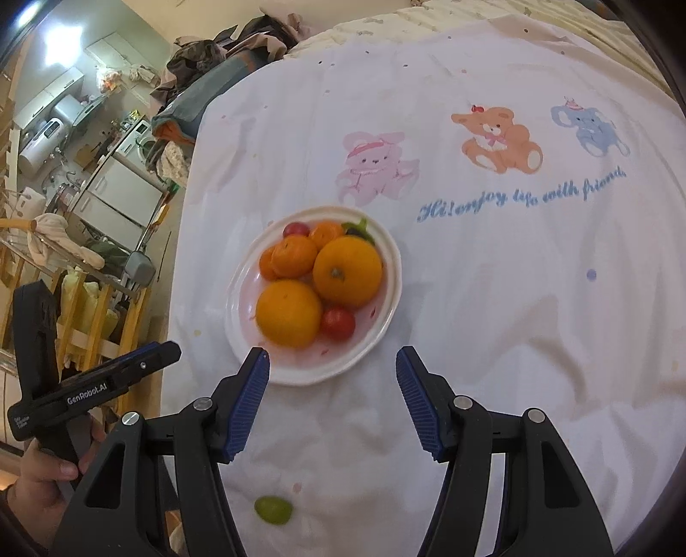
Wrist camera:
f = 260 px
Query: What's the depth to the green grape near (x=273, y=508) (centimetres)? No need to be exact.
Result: Roughly 16 cm.
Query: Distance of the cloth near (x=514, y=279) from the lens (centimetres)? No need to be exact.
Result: Roughly 18 cm.
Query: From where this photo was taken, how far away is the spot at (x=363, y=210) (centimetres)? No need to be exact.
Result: Roughly 29 cm.
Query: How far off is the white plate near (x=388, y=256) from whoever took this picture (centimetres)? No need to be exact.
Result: Roughly 24 cm.
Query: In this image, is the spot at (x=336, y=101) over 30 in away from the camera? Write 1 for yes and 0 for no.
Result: 0
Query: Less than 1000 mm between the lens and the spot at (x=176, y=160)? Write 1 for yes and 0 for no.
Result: 1
